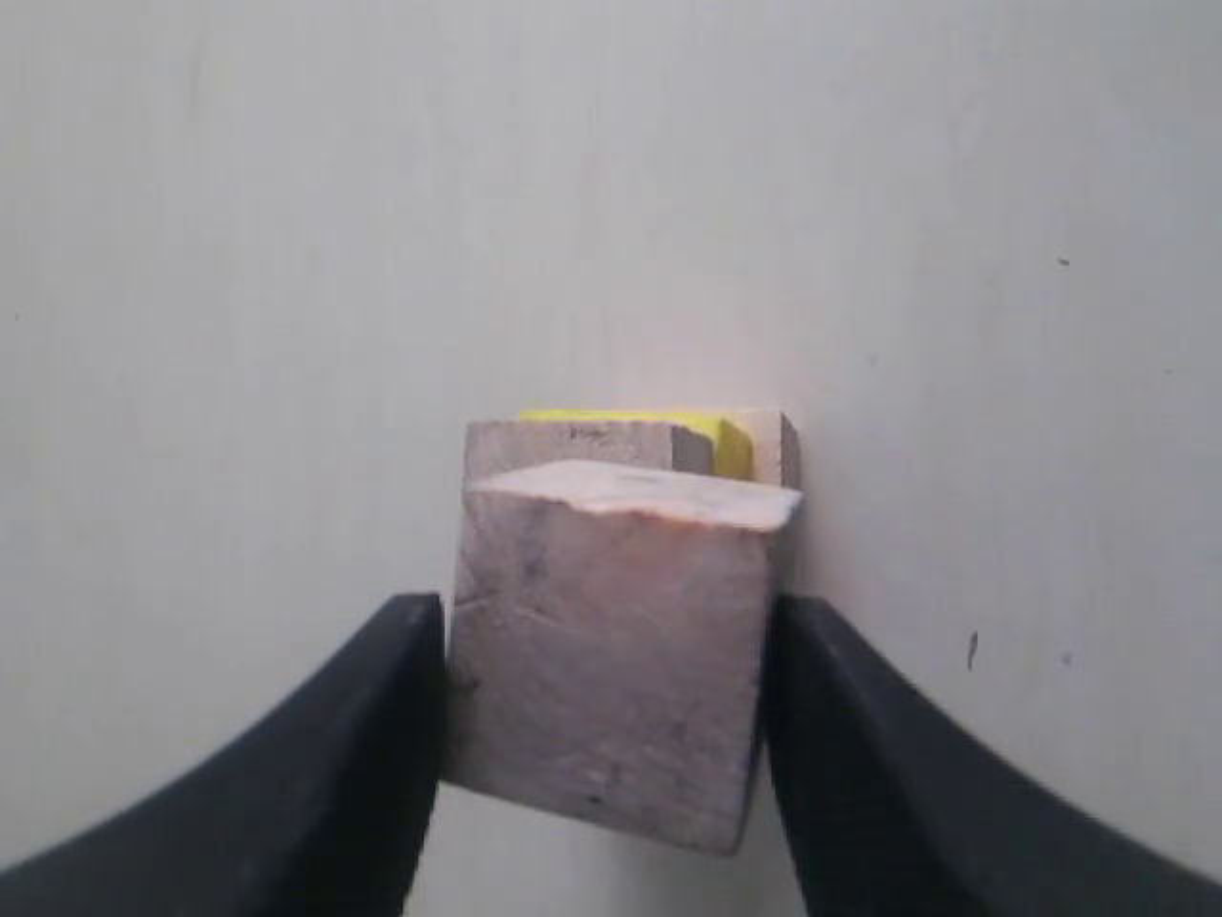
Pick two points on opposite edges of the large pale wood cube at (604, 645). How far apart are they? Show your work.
Actual size ~ 3.7 cm
Edges: (452, 620), (759, 672)
Size in the image = sqrt((759 - 452)**2 + (672 - 620)**2) = 311 px
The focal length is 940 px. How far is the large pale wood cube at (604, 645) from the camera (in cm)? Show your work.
Depth = focal length * actual size / size in the image = 940 * 3.7 / 311 = 11.2 cm
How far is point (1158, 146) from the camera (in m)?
0.360
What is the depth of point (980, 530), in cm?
36.0
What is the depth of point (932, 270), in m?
0.376
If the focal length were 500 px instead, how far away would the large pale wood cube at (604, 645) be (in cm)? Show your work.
Depth = focal length * actual size / size in the image = 500 * 3.7 / 311 = 5.9 cm
